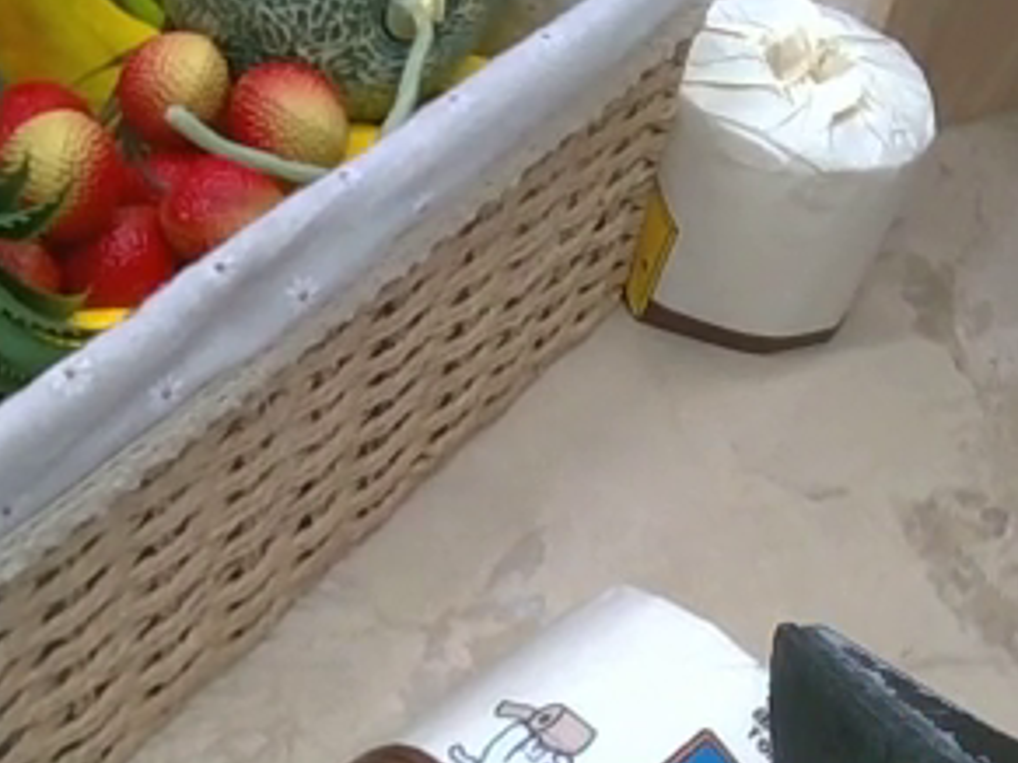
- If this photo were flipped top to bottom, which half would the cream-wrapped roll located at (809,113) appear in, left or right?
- Right.
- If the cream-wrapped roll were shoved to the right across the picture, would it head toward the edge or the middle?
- The edge.
